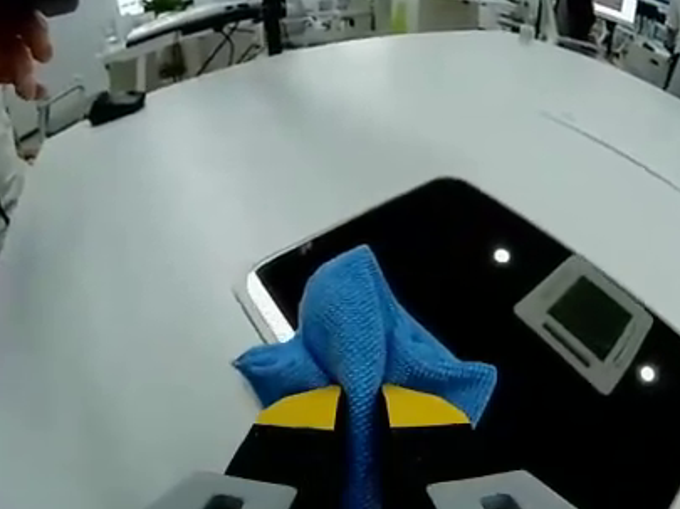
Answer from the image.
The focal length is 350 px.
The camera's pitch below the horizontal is 45°.
